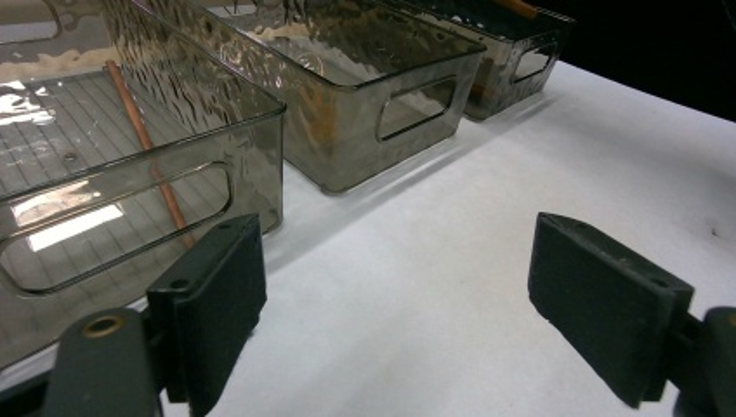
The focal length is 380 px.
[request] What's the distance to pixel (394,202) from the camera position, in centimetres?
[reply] 25.4 cm
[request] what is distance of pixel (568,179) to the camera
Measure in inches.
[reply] 12.0 in
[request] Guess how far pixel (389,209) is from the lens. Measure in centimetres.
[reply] 24.8 cm
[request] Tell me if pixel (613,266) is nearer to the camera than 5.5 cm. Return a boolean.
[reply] False
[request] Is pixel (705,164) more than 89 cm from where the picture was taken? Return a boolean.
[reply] False
